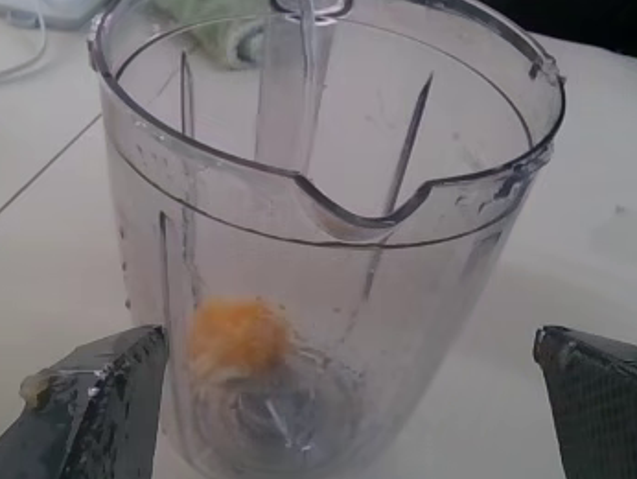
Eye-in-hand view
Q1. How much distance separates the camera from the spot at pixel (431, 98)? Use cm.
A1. 24.4 cm

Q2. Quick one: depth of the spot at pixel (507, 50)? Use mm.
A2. 219 mm

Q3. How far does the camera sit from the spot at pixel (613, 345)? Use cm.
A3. 8.9 cm

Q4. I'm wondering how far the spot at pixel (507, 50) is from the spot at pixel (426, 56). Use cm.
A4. 3.0 cm

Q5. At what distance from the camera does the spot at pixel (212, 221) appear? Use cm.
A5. 16.2 cm

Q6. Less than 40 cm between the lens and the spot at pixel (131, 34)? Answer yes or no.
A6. yes

